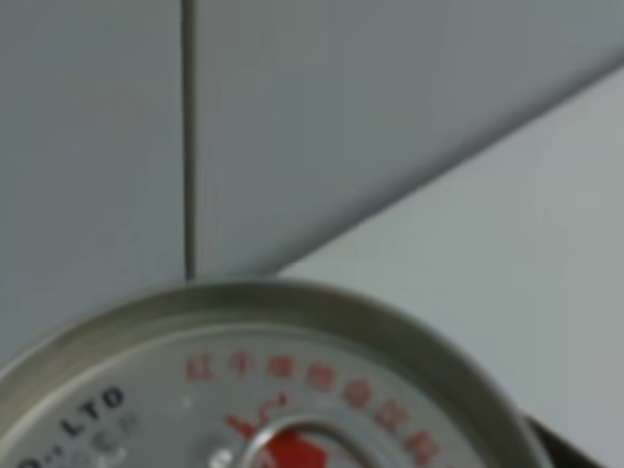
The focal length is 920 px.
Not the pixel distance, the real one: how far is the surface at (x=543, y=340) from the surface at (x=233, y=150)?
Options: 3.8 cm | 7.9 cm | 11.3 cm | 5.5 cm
11.3 cm
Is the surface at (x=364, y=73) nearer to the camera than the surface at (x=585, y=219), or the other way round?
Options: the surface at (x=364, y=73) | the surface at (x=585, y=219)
the surface at (x=364, y=73)
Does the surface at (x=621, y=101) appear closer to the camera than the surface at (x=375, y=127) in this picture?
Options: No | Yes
No
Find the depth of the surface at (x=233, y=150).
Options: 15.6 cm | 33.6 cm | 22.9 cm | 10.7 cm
22.9 cm
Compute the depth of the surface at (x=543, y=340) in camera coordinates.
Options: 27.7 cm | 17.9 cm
27.7 cm
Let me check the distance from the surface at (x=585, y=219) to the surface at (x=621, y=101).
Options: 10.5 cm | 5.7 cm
5.7 cm
